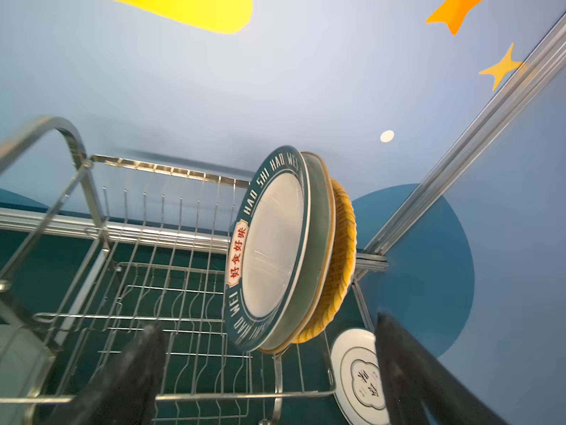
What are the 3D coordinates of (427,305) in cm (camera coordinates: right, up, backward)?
(32.5, -19.5, -59.2)

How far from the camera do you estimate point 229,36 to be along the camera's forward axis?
0.320 meters

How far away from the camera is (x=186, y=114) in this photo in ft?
1.277

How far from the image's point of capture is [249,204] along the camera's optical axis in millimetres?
341

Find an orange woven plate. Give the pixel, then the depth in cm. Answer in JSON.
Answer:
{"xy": [345, 258], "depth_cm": 20.8}

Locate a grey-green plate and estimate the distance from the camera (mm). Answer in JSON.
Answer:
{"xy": [321, 239], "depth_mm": 191}

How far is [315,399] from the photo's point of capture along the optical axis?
1.701 ft

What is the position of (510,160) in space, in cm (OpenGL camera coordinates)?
(40.1, 8.8, -45.3)

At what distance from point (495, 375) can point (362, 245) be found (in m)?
0.345

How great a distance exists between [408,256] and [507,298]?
0.672 feet

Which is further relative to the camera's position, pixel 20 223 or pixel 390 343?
pixel 20 223

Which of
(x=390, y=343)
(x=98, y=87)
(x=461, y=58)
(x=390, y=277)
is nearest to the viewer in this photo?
(x=390, y=343)

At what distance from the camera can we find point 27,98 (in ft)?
1.101

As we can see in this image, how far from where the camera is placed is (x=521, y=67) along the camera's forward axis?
16.42 inches

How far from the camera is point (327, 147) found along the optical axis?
479 mm

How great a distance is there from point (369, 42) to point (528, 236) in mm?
392

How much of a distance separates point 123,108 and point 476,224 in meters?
0.682

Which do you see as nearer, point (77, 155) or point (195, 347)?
point (77, 155)

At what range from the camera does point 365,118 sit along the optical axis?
445mm
